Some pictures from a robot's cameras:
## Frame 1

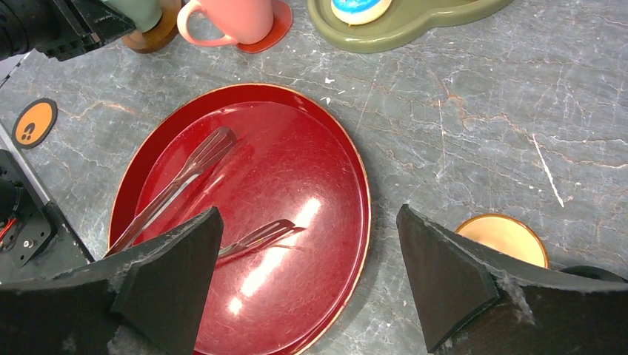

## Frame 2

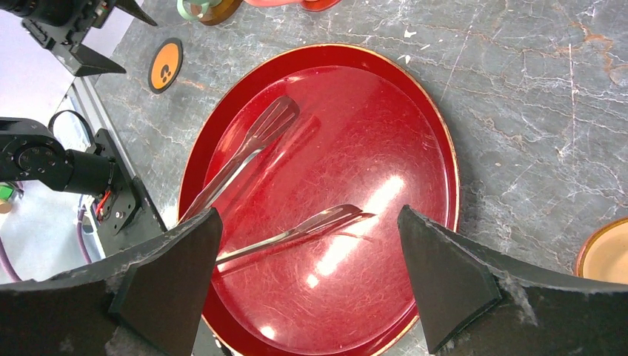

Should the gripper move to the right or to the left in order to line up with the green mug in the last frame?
Left
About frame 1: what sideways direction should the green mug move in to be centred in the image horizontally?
Right
